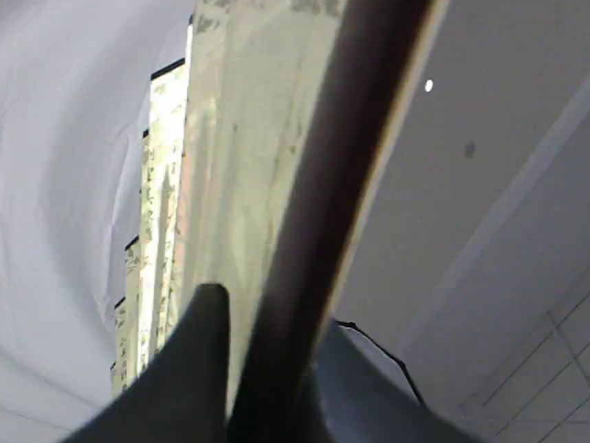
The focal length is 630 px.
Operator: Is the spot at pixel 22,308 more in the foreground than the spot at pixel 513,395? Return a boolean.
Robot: True
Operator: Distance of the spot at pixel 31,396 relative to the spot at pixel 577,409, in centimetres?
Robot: 390 cm
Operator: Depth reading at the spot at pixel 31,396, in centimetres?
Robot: 214 cm
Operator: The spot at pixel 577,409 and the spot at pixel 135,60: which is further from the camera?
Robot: The spot at pixel 577,409
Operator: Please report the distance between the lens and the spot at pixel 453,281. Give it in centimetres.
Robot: 417 cm
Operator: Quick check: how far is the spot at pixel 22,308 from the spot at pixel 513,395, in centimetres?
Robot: 436 cm
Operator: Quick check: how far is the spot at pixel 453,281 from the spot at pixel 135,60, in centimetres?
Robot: 324 cm
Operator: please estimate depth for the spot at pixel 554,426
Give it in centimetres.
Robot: 487 cm
